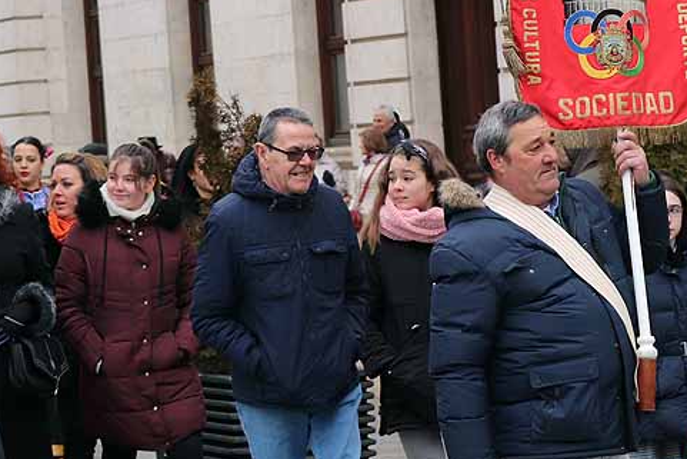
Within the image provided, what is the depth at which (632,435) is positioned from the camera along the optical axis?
728cm

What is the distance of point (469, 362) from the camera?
718 centimetres

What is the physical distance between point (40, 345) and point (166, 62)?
1864cm

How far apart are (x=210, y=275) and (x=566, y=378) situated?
5.37 ft

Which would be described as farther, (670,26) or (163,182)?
(163,182)

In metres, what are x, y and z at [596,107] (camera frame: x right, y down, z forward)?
(0.92, -0.44, 9.13)

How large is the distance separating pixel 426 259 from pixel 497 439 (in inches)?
80.0

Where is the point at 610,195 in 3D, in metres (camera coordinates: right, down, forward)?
(1.15, -0.15, 10.81)

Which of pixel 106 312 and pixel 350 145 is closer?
pixel 106 312

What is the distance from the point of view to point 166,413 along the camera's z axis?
956 cm

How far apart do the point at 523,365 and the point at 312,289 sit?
4.27 ft

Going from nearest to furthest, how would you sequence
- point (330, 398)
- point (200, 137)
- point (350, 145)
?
point (330, 398), point (200, 137), point (350, 145)

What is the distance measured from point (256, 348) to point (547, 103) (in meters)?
1.55

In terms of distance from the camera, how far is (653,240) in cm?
884

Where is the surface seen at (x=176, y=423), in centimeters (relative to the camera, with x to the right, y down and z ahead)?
(-64, 75, 956)

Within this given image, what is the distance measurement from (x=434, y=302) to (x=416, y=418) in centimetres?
170

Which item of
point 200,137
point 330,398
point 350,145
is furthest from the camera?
point 350,145

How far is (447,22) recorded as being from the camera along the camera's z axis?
23.1 metres

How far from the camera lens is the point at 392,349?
9.14 m

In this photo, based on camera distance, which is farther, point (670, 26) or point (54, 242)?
point (54, 242)

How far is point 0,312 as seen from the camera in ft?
31.2

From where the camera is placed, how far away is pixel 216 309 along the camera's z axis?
27.4ft

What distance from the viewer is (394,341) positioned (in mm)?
9147
